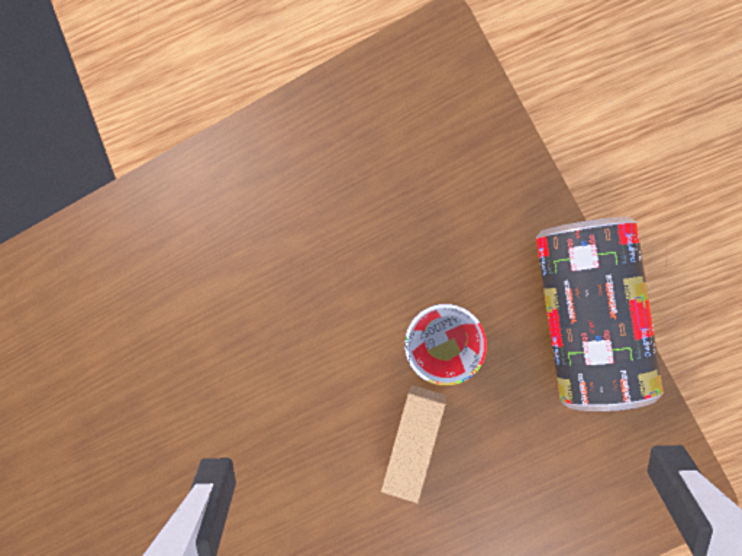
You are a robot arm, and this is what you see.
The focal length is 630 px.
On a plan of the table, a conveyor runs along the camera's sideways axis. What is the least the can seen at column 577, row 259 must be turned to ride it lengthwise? 82 deg
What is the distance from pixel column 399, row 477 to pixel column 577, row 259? 190 mm
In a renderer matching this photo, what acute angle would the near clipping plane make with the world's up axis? 83 deg
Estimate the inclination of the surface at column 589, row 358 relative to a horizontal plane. 29 deg
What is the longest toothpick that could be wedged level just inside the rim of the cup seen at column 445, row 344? 49 mm
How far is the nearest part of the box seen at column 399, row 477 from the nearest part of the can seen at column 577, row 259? 78 mm
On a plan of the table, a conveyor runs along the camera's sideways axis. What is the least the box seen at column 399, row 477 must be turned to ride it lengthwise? 74 deg
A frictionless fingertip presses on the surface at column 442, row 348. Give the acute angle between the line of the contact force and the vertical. 1 deg
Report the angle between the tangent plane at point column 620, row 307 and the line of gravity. 77 deg
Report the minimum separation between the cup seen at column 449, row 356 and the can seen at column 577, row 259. 48 mm
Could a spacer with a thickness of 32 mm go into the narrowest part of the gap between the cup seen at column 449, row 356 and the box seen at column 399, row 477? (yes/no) No
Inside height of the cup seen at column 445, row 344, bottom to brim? 61 mm
